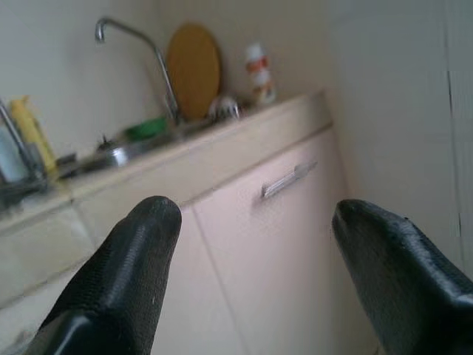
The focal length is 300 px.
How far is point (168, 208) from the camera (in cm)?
9.6
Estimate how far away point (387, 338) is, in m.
0.071
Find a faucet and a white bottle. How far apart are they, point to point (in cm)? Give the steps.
Faucet: pixel (106, 21), depth ≈ 86.1 cm
White bottle: pixel (256, 59), depth ≈ 72.9 cm
Difference across the image ≈ 45.3 cm
Depth difference = 86.1 - 72.9 = 13.2 cm
Straight-line distance = sqrt(difference across the image^2 + depth difference^2) = sqrt(45.3^2 + 13.2^2) = 47.2 cm
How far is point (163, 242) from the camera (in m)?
0.087
